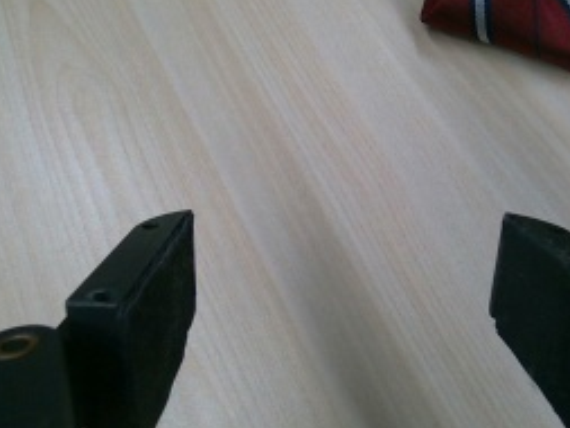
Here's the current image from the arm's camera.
From the camera, how far is the spot at pixel (499, 161) (cm)? 17.5
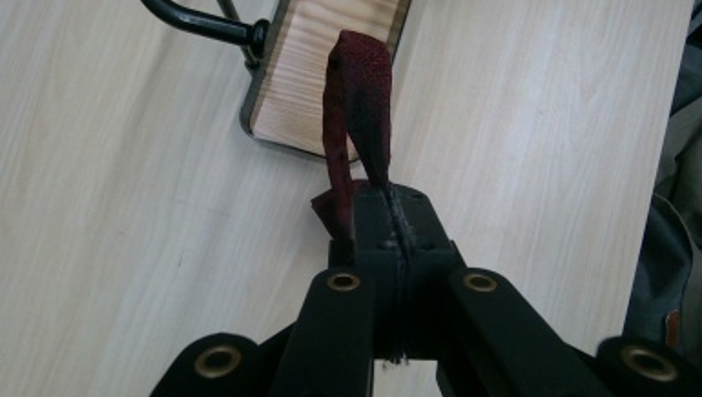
From the camera, how far is the spot at pixel (148, 217) (cm)? 31.4
